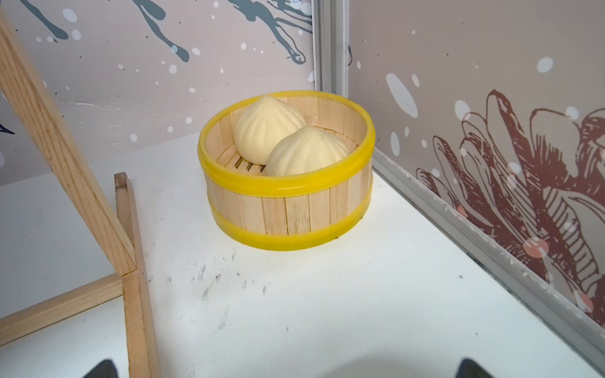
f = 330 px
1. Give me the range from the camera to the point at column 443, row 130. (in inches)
14.2 in.
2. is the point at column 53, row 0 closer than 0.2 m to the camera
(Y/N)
N.
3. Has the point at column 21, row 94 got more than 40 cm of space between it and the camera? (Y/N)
N.
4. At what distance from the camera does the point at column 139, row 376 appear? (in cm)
18.4 cm.
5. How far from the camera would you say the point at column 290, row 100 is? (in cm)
36.6 cm.
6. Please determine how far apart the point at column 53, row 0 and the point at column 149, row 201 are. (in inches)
10.0 in.
